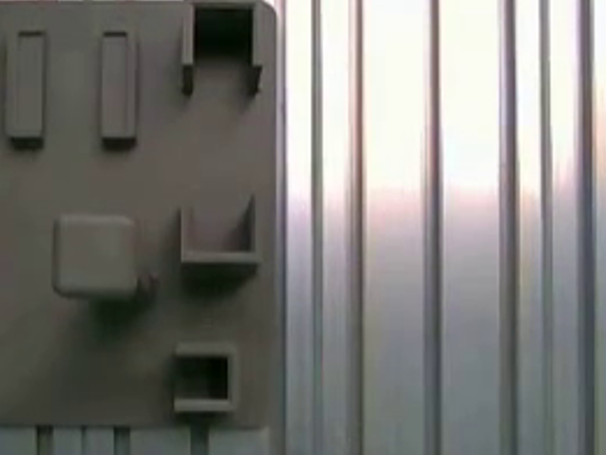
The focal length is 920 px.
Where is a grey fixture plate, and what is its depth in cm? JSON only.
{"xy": [119, 117], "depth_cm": 45.6}
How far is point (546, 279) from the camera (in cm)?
47.1
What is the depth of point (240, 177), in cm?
46.4
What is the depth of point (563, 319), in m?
0.470
